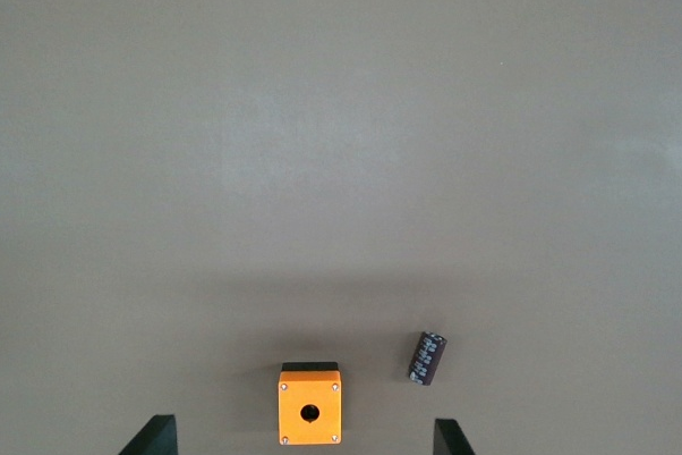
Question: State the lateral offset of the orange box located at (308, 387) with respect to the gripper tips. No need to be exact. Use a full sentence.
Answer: Relative to the jaws, the side-to-side position of the orange box is 2 cm left.

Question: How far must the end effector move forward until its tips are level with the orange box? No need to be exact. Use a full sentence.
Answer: The orange box lies ahead of the gripper tips, along the gripper axis, by 33 cm.

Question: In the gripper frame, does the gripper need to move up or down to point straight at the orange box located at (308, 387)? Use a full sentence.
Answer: For pointing at the orange box located at (308, 387), the required vertical shift in the gripper frame is down.

